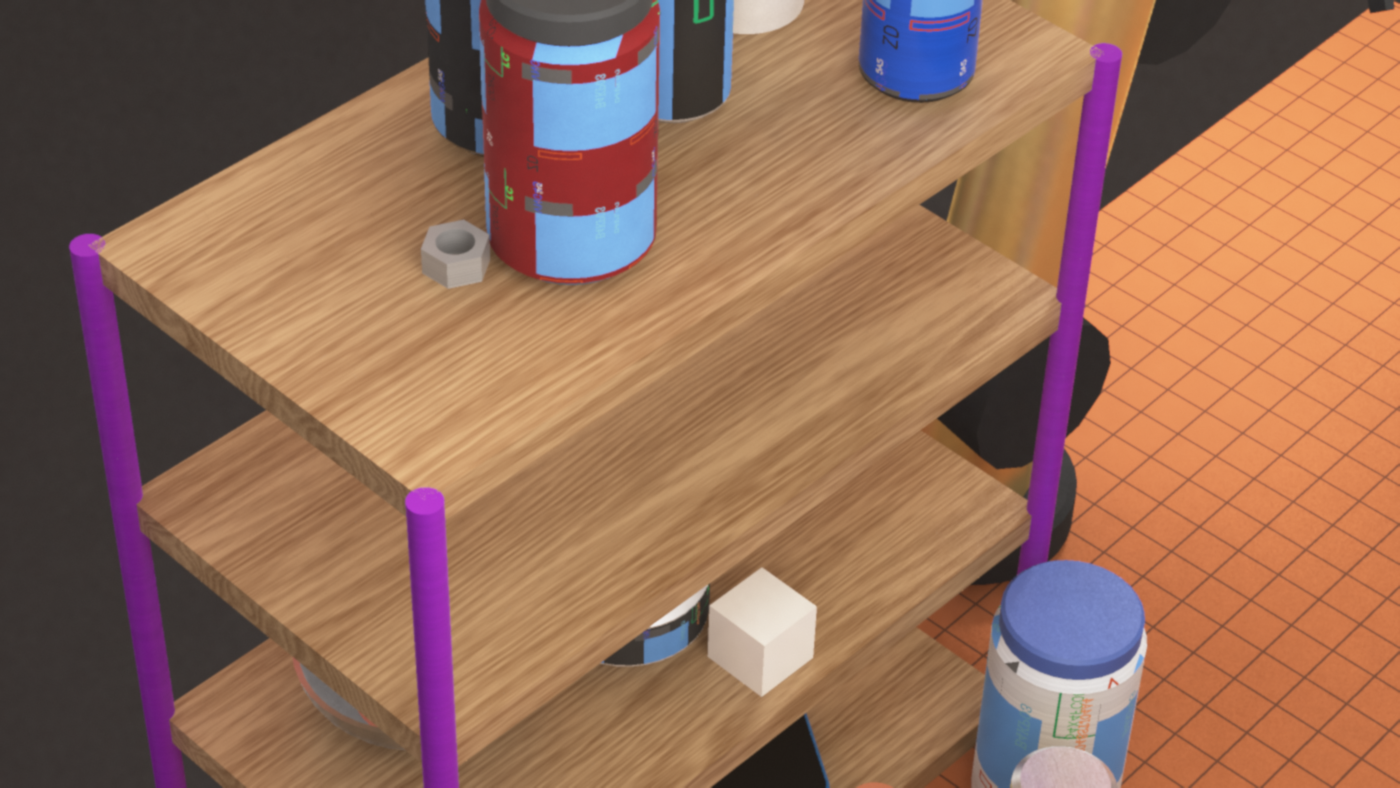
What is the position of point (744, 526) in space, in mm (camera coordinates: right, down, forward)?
(20, 60, 1334)

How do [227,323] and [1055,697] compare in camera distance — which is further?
[1055,697]

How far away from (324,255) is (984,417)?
1.695 ft

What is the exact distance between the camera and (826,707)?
5.408 ft

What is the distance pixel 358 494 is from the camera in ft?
4.407

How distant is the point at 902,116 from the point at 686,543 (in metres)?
0.215

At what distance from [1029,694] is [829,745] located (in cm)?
15.1

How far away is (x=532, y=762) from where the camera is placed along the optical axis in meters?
1.422

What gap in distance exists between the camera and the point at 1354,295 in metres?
1.946

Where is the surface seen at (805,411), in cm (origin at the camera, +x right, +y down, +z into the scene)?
(5.0, 0.8, 139.1)

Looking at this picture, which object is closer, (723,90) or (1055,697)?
(723,90)

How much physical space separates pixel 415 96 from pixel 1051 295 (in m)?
0.342

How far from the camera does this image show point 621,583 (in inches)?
51.42

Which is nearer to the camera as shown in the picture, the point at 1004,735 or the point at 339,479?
the point at 339,479

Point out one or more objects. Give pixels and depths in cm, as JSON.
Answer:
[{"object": "nut", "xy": [460, 244], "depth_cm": 123.6}, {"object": "jar", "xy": [1060, 669], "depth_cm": 150.4}]

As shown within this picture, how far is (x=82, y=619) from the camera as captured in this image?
2594 millimetres

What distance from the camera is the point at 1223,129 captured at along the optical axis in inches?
81.68

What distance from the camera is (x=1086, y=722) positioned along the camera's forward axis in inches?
60.07
